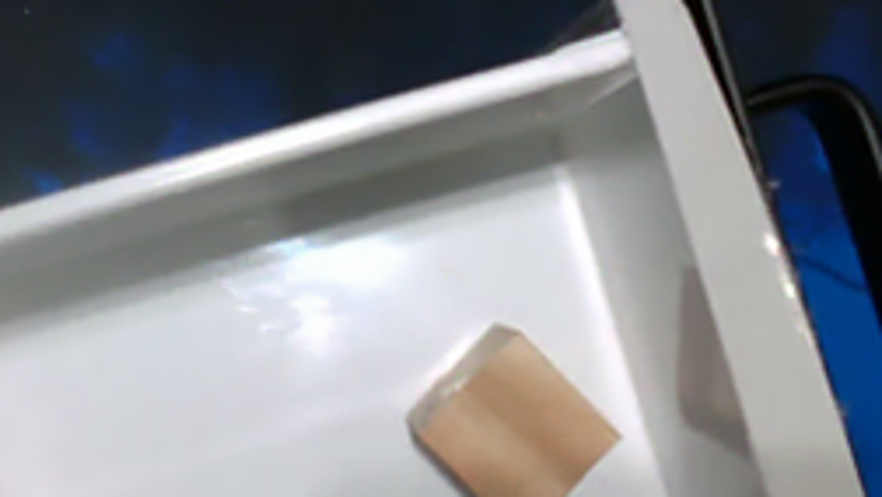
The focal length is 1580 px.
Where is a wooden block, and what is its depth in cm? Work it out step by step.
Position in the image: (502, 421)
Edge pixels: (453, 370), (571, 489)
Apparent size = √((571 − 453)² + (489 − 370)²) = 168 px
Real size ≈ 3.3 cm
Depth = focal length × real size ÷ apparent size = 1580 × 3.3 ÷ 168 = 31.0 cm
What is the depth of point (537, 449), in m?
0.313
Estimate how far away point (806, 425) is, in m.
0.261
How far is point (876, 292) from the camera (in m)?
0.301
